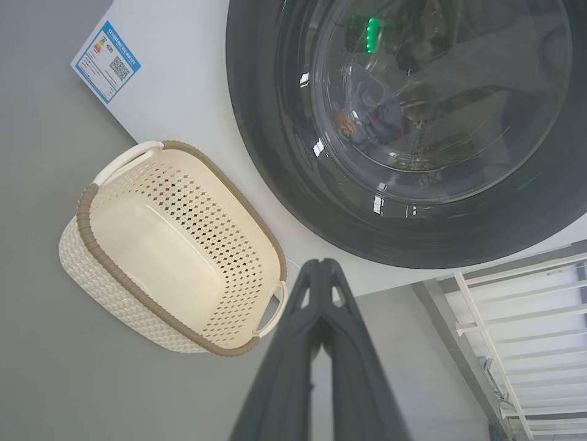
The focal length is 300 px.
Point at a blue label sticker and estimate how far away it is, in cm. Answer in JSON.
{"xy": [106, 65], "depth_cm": 41.2}
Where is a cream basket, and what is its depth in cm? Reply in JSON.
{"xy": [172, 253], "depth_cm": 49.7}
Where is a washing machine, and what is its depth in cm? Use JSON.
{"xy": [442, 135], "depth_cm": 39.4}
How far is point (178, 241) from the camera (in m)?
0.513
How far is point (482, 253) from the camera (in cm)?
39.4
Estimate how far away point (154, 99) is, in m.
0.427
